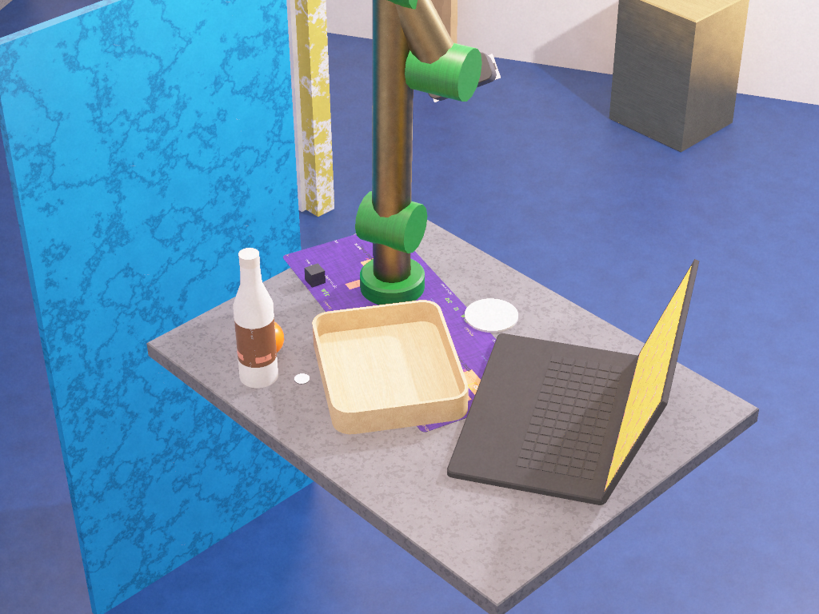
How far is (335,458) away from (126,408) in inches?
33.55

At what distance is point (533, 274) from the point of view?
13.629 ft

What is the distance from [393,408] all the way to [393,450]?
0.202 feet

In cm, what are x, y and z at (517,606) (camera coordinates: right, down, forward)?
(22.5, 62.3, 320.3)

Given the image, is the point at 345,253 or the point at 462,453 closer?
the point at 462,453

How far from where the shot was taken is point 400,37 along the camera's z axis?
7.483ft

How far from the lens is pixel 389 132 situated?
2.368 m

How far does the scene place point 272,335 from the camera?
233.1cm

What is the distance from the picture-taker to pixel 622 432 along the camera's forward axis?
2.224 m

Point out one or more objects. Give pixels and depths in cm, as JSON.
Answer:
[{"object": "bottle", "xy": [254, 324], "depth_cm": 229.8}, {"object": "cube", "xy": [314, 275], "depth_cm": 256.9}]

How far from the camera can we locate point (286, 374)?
7.865 feet

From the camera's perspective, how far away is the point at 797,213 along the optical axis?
438.9 centimetres

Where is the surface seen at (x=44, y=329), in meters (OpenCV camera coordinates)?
(-0.649, 0.041, 2.736)

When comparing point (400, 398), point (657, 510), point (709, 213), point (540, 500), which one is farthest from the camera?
point (709, 213)

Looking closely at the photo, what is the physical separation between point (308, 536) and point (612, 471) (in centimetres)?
133.7

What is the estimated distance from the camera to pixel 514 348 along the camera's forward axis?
7.961 ft

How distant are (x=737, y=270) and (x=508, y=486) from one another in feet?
7.038

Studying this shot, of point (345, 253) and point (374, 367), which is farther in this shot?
point (345, 253)
